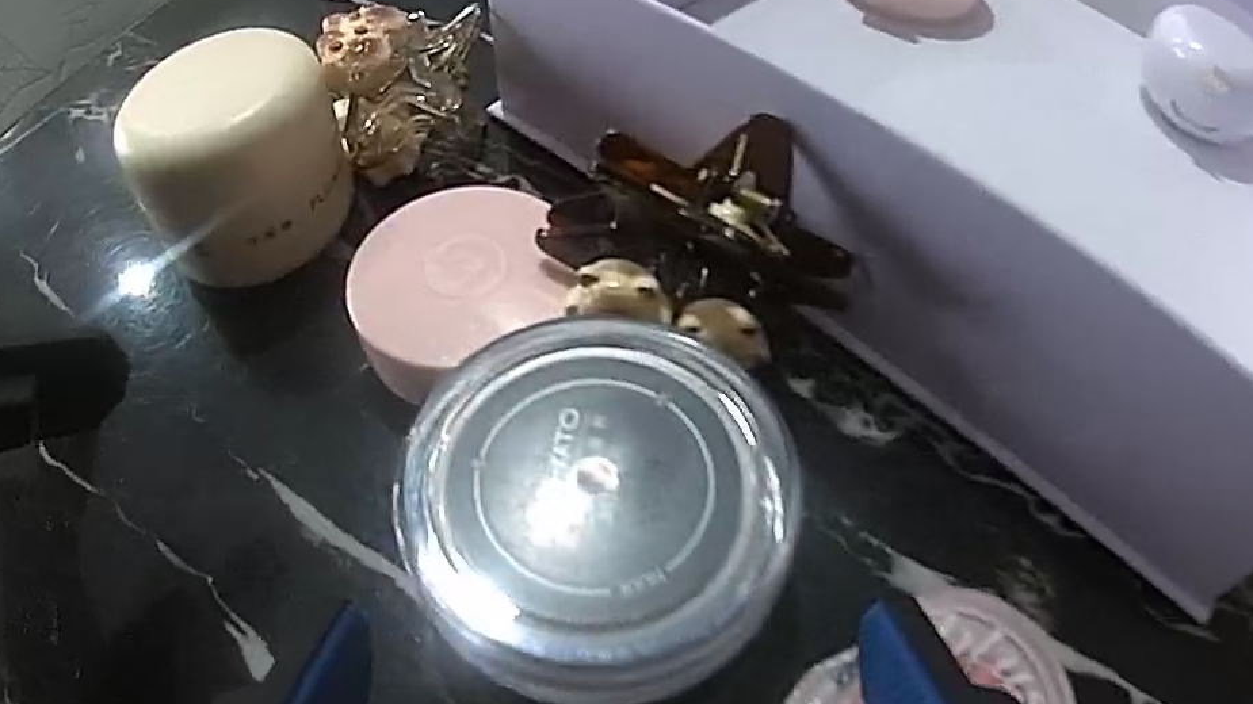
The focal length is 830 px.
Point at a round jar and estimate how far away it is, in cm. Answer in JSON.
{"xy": [602, 520], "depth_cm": 12.8}
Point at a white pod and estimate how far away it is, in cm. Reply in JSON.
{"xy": [1207, 73], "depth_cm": 20.1}
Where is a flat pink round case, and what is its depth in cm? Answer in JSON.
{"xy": [459, 290], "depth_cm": 16.3}
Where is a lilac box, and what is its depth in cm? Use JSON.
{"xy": [893, 249], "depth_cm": 15.4}
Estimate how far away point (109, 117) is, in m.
0.241
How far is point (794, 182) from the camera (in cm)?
16.2
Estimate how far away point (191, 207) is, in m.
0.166
